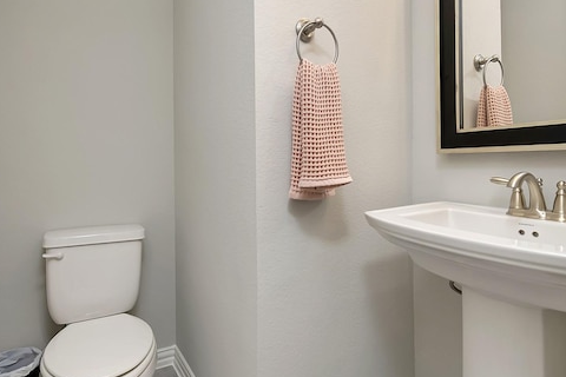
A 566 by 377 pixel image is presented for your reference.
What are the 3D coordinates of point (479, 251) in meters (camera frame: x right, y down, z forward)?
(0.38, 0.12, 0.69)

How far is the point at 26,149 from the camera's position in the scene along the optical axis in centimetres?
148

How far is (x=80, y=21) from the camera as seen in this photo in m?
1.54

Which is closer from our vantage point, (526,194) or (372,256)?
(526,194)

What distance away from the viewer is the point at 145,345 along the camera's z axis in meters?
1.25

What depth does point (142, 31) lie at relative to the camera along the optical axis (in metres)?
1.67

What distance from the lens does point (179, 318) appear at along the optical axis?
1.79 meters

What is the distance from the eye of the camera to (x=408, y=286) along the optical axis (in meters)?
1.36

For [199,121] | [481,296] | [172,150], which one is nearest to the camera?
[481,296]

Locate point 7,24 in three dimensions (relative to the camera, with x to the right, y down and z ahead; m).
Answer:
(-1.23, -0.73, 1.40)

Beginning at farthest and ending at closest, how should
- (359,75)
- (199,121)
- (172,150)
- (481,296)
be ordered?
(172,150), (199,121), (359,75), (481,296)

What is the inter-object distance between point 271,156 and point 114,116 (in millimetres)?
1070

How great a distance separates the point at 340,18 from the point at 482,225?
2.55ft

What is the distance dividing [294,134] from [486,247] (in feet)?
1.81

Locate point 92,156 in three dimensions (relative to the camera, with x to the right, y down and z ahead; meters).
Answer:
(-0.94, -0.16, 1.62)

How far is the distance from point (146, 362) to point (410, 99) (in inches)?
53.5

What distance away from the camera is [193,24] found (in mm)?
1413

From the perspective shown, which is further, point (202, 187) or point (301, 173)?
point (202, 187)

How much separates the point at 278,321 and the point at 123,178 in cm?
112

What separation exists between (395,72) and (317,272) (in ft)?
2.57

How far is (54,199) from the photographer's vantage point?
1555 millimetres

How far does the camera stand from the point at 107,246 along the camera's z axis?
151cm

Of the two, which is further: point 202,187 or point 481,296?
point 202,187
